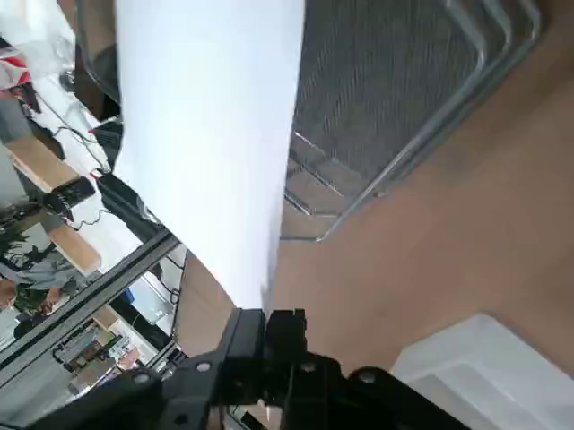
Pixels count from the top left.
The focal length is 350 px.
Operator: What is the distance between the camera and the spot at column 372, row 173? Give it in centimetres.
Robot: 30.1 centimetres
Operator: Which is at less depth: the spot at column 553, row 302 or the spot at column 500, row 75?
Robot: The spot at column 500, row 75
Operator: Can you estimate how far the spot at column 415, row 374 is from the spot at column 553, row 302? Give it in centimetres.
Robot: 22.3 centimetres
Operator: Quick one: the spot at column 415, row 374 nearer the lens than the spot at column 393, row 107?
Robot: No
